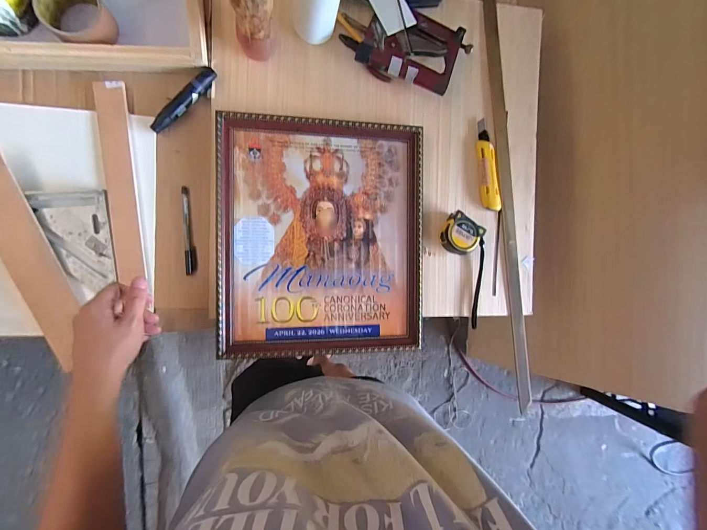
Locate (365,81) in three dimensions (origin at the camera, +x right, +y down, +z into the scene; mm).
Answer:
(20, -325, 580)

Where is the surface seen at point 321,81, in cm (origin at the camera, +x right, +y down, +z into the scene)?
(-5.5, -31.7, 56.5)

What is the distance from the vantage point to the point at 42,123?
1.615ft

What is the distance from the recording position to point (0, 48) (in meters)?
0.451

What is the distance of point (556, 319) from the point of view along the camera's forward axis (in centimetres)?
115.8

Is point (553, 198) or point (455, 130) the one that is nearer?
point (455, 130)

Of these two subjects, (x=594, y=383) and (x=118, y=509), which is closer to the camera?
(x=118, y=509)

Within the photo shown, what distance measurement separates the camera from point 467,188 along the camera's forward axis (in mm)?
620

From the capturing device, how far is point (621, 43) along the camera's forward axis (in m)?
0.965

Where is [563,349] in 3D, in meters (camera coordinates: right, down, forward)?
(0.743, 0.297, 1.163)

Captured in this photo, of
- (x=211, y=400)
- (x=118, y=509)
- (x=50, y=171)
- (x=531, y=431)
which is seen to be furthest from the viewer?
(x=531, y=431)

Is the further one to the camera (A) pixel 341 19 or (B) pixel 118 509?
(A) pixel 341 19

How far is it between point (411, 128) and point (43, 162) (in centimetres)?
58.3

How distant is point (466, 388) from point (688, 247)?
922mm

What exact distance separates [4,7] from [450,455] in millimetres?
808

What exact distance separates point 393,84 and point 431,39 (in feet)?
0.318

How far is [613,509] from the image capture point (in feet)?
5.329

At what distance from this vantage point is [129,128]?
51.6cm

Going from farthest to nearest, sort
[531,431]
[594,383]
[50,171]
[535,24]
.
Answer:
[531,431] → [594,383] → [535,24] → [50,171]

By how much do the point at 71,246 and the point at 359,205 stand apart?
45.5 centimetres

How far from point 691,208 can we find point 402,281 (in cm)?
89.5

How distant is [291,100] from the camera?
1.833 ft

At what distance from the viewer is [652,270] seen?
3.177ft
